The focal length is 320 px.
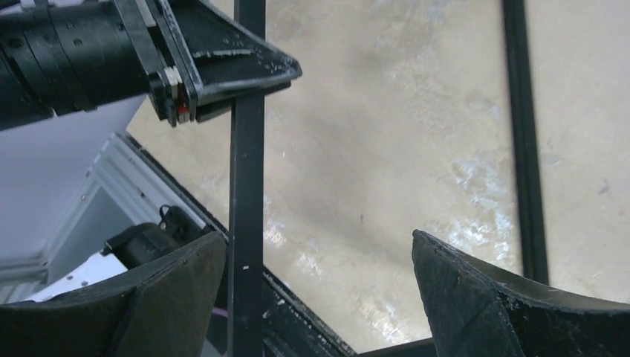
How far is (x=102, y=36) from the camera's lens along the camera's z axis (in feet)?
0.578

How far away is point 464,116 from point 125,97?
36.5 centimetres

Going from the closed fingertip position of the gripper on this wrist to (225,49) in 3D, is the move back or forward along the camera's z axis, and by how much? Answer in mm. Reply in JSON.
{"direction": "forward", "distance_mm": 64}

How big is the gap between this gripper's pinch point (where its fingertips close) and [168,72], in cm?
12.6

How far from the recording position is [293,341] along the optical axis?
1.447 feet

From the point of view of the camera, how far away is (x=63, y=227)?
0.604 meters

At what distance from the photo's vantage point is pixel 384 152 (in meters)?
0.429

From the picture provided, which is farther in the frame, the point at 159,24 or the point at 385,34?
the point at 385,34

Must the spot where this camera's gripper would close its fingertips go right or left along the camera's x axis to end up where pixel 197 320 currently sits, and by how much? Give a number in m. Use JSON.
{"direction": "left", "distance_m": 0.042}

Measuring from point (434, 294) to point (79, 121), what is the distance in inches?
24.40

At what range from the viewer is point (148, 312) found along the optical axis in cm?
8.2

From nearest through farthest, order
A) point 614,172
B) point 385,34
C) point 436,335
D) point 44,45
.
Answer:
1. point 436,335
2. point 44,45
3. point 614,172
4. point 385,34

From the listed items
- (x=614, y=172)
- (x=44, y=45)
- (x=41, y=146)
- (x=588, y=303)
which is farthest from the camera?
(x=41, y=146)

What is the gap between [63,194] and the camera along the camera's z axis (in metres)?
0.583

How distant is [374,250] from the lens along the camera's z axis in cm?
41.9

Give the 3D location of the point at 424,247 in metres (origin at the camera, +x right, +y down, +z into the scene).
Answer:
(0.041, 0.026, 0.129)

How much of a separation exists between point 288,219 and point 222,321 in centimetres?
17.6

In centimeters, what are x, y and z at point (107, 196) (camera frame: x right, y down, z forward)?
(-38.7, 2.5, 57.9)

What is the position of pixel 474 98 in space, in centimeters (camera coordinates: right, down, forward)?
(19.2, -10.6, 40.2)

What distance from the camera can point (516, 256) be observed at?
1.209 ft

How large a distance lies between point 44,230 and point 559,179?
2.715 feet

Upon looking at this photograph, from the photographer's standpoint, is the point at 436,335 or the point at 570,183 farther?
the point at 570,183

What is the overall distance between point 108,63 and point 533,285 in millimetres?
222

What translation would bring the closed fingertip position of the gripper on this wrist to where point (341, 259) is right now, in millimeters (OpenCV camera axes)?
(29, 75, 283)

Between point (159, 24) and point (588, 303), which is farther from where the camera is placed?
point (159, 24)

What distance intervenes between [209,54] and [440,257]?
182 mm

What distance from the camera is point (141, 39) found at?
0.579ft
